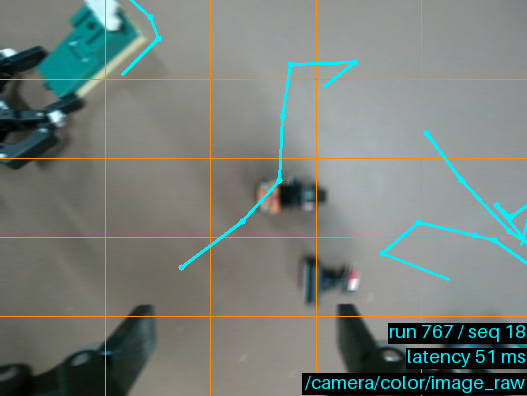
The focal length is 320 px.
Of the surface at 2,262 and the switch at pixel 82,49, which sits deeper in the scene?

the surface at 2,262

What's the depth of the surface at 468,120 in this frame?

34.5 centimeters

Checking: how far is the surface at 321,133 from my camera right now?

36.5 centimeters

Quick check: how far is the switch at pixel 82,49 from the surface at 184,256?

26.5 centimeters

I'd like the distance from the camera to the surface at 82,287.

43.0 centimeters

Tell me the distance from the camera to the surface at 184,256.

40.6 centimeters

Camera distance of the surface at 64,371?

9.9 centimeters

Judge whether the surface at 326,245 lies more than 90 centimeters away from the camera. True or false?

false

